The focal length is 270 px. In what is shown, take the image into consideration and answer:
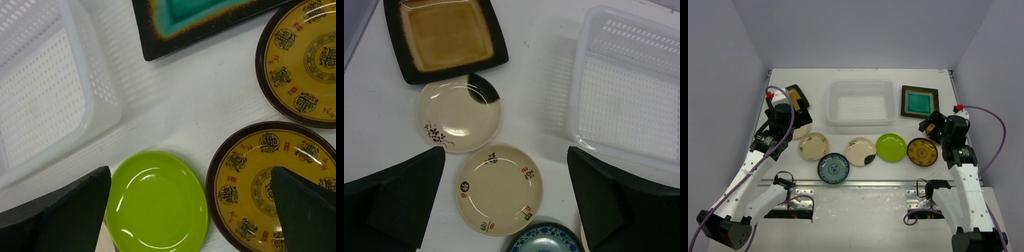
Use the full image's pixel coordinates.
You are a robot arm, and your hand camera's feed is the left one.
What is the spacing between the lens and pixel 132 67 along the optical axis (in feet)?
1.29

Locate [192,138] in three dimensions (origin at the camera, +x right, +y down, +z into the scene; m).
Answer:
(0.031, 0.016, 0.340)

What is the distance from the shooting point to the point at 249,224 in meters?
0.29

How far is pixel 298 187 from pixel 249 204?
20.3cm

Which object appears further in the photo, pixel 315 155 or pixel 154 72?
pixel 154 72

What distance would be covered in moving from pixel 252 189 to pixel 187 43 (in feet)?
0.63

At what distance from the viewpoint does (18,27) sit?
0.46 metres

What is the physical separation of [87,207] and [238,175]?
21.6cm

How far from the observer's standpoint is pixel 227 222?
0.987 ft

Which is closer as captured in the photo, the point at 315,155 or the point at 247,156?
the point at 315,155

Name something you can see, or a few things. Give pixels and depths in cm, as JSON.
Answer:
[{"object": "brown-yellow plate", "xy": [247, 190], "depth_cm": 29.9}, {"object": "lime green plate", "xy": [156, 210], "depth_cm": 35.1}]

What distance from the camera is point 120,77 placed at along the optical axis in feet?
1.32

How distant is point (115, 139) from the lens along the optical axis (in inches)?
15.61

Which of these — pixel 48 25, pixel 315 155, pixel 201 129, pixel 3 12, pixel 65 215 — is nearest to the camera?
pixel 65 215

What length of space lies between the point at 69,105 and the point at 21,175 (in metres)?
0.14

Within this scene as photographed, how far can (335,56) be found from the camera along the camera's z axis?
0.27 m

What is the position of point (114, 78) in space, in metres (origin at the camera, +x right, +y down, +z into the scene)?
(-0.078, -0.069, 0.406)

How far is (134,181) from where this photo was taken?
369 mm
